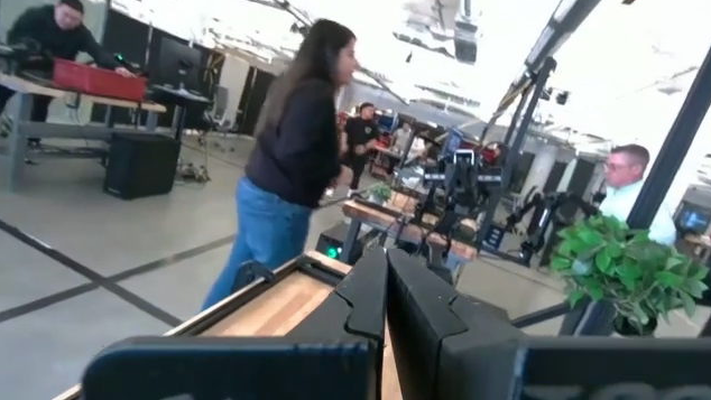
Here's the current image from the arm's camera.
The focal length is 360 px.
Looking at this photo, what's the depth of the spot at pixel 414,128? Give it in cm. No need to be exact.
Answer: 431 centimeters.
Next, the distance between the spot at pixel 70,119 and the spot at pixel 599,245. Give it in cm. No need to be exact.
Answer: 412 centimeters.
How far away does the spot at pixel 308,161 sit from the point where this was shot? Give it in cm. No need to be exact.
Answer: 125 centimeters.
How far are the spot at pixel 29,223 and the spot at pixel 390,232 from each other? Give it in cm. No need to be exact.
Answer: 242 centimeters.
distance camera the spot at pixel 390,232
Give it in cm. No need to be exact.
Answer: 208 centimeters.
